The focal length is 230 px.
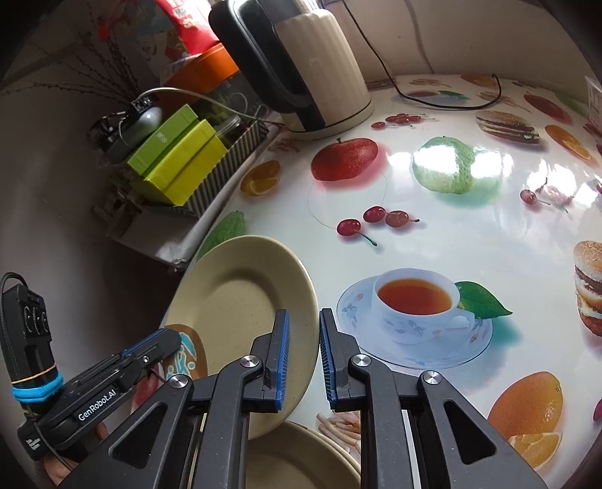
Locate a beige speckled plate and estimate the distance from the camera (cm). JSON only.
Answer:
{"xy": [241, 301], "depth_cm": 15.4}

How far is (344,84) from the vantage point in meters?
0.24

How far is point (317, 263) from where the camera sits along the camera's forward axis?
190 millimetres

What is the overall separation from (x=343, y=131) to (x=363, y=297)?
23.5cm

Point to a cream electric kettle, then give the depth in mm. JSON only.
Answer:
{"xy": [312, 68], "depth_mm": 212}

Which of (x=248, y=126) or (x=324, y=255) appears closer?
(x=324, y=255)

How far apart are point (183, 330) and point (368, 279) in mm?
153

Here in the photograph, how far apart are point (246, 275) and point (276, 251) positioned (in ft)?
0.11

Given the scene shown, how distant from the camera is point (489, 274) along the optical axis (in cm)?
11.9

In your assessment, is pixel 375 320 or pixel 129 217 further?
pixel 129 217

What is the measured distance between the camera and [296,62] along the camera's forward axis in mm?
203

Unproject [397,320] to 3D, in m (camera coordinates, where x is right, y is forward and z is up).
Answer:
(0.063, 0.138, -0.042)

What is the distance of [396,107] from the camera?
26.5 centimetres

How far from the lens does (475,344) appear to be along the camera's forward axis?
0.10 m

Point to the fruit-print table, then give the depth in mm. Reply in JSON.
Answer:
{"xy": [452, 226], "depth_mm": 149}

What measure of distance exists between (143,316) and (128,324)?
9.0 cm

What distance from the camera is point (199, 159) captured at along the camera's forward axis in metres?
0.35

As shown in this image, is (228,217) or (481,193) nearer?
(481,193)

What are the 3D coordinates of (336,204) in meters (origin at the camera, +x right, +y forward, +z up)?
(0.035, 0.215, 0.049)

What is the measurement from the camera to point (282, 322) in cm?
10.5
